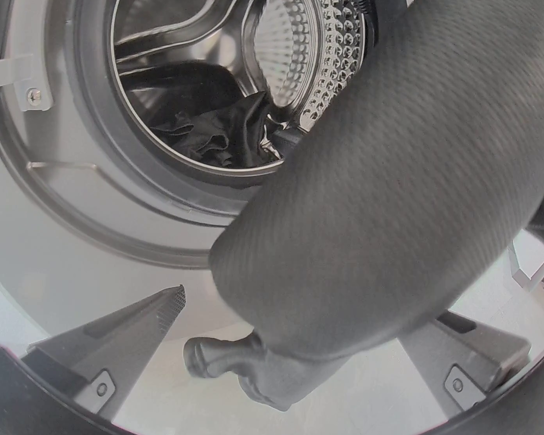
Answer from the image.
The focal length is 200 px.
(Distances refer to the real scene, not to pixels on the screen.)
d(the spot at pixel column 219, row 198, the spot at pixel column 171, row 270):
4 inches
the spot at pixel column 219, row 198 depth from viewpoint:
7 inches
farther from lens, the spot at pixel column 171, row 270 or the spot at pixel column 152, row 54:
the spot at pixel column 152, row 54
depth reading for the spot at pixel column 202, row 285:
10 inches
depth to the spot at pixel column 164, row 88:
12 inches
the spot at pixel column 257, row 5 z distance from camera:
11 inches
